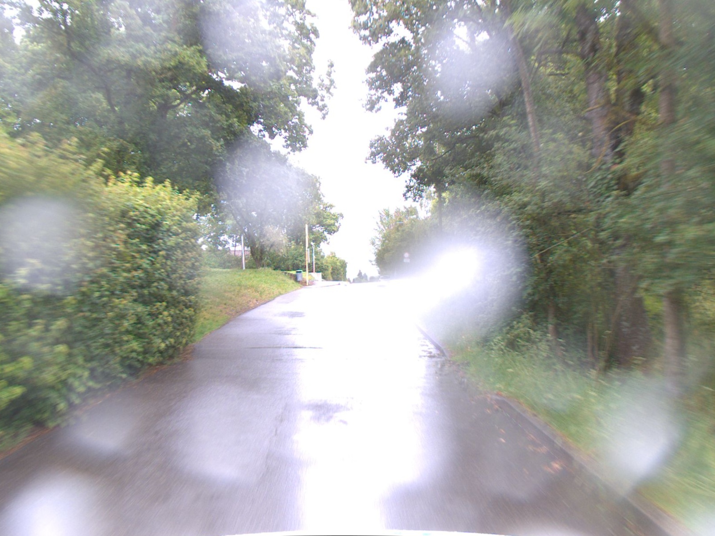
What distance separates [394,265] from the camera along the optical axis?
7911cm

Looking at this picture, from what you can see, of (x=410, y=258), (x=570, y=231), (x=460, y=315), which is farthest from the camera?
(x=410, y=258)

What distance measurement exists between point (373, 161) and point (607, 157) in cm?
1038

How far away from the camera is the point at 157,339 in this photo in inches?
371

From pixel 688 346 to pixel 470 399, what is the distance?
3282 millimetres

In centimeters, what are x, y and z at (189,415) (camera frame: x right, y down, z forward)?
(-167, 140, 714)

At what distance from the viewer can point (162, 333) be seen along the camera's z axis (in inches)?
409

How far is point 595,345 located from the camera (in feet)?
32.3

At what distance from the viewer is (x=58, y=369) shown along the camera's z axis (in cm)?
598

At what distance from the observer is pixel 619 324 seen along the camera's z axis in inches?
377

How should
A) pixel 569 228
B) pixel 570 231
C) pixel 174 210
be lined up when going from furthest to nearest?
pixel 174 210, pixel 569 228, pixel 570 231

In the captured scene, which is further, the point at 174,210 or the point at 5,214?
the point at 174,210

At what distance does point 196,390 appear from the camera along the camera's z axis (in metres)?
8.67

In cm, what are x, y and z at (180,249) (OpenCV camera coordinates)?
(-279, -27, 1129)

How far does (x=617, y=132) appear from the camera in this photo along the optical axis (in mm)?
8996

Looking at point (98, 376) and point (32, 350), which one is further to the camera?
point (98, 376)

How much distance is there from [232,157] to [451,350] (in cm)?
1000

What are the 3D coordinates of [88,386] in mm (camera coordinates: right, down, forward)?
(-2578, 1077, 6851)

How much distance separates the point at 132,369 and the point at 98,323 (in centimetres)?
154

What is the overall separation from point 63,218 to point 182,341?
548cm

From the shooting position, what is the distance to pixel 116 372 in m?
7.85

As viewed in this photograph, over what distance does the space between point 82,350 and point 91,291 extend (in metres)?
0.64

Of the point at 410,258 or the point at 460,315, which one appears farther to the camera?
the point at 410,258
